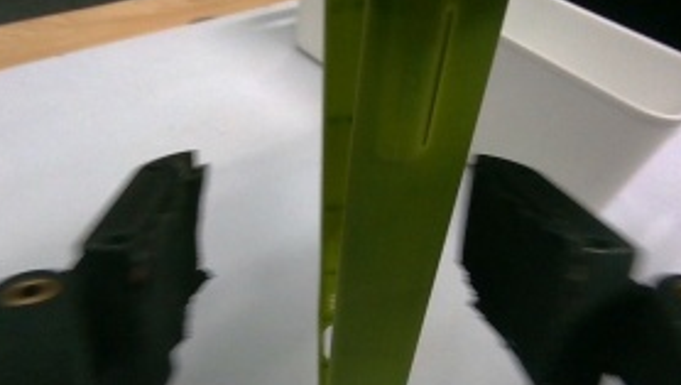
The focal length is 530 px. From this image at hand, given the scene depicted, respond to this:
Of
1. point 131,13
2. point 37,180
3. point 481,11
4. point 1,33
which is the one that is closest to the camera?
point 481,11

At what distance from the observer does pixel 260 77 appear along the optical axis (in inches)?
15.81

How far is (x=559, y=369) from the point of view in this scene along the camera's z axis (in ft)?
0.269

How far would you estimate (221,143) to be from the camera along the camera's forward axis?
0.337 metres

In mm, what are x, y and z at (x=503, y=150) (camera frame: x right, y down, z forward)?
(101, -26, 345)

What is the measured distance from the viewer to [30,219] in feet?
0.858

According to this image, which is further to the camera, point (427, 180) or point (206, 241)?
point (206, 241)

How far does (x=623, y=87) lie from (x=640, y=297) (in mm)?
333

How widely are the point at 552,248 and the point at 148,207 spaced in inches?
2.30

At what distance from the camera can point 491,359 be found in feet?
0.885

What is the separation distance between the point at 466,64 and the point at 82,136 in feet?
1.004

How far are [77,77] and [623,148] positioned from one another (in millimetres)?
345

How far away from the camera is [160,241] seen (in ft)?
0.242

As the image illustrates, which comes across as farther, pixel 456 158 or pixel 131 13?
pixel 131 13

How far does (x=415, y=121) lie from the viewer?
6.8 cm

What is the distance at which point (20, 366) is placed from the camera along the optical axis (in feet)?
0.172

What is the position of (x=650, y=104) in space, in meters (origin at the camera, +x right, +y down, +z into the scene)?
(0.195, -0.056, 0.356)

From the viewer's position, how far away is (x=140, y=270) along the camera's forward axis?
0.223 feet

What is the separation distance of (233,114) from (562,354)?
31.0cm

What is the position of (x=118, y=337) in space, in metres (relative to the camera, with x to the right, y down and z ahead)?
(-0.030, 0.020, 0.071)

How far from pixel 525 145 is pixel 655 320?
0.903 feet

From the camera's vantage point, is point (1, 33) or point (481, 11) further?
point (1, 33)

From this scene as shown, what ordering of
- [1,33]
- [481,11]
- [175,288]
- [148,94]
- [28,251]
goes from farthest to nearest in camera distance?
[1,33] → [148,94] → [28,251] → [175,288] → [481,11]
